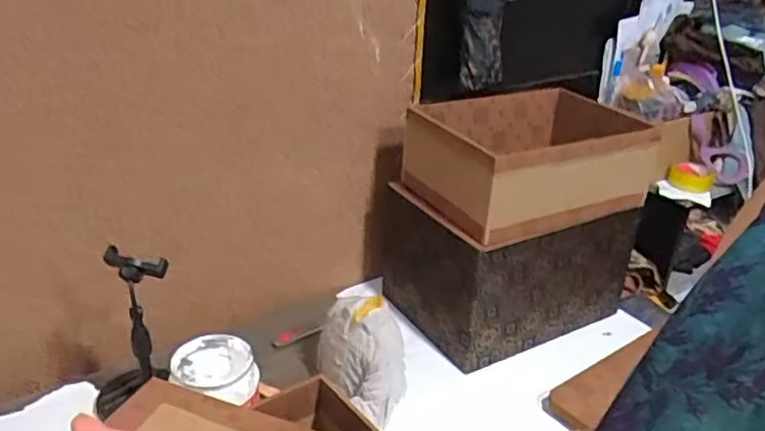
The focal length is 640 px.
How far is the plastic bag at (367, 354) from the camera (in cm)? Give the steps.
Opposite edges: (374, 295), (379, 429)
Actual size ≈ 20.3 cm
Size in pixels = √((379 - 374)² + (429 - 295)²) = 134 px
Depth = focal length · actual size / size in pixels = 640 · 20.3 / 134 = 97.0 cm
